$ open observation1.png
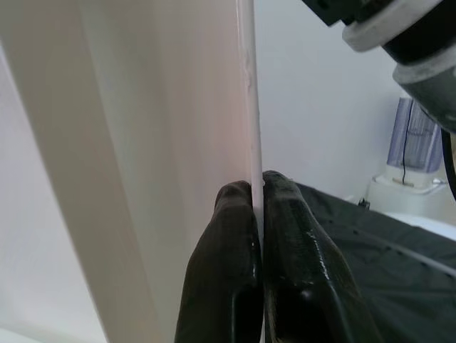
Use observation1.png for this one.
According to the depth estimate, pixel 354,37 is 0.154 meters from the camera.
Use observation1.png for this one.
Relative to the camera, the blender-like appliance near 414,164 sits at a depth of 0.899 meters.
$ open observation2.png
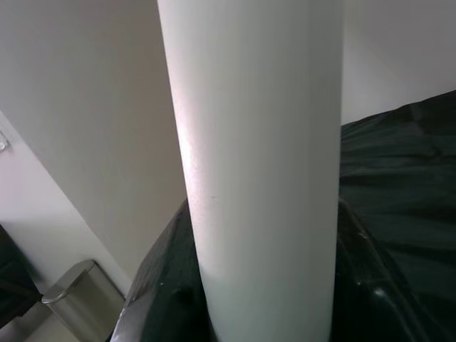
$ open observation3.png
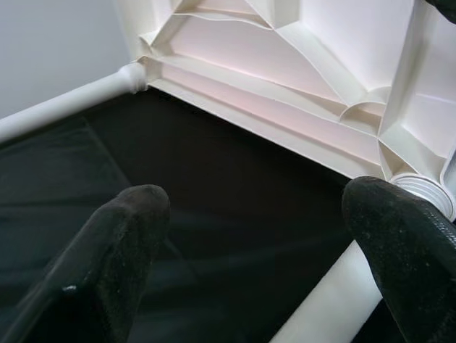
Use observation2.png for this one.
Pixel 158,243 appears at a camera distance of 0.069 meters.
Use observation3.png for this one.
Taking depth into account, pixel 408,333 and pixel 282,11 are 0.277 meters apart.
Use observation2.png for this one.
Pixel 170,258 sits 0.062 meters from the camera.
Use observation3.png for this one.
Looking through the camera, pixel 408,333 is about 0.067 meters away.
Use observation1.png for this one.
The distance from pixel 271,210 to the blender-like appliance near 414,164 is 0.997 meters.
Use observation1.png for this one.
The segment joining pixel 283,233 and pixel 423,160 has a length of 0.999 meters.
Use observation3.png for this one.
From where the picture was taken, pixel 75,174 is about 0.430 meters away.
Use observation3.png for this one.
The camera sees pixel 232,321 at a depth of 0.237 meters.
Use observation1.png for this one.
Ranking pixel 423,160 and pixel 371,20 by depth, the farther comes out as pixel 423,160.
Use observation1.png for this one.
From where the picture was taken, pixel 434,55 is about 0.150 meters away.
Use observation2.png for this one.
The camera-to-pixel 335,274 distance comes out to 0.061 meters.
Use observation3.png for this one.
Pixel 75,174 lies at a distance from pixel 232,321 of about 0.316 meters.
